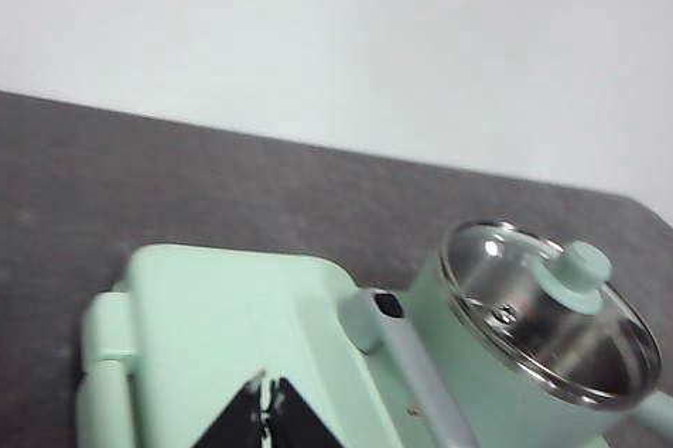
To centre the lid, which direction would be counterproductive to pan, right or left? Left
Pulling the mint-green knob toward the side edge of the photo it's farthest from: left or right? Left
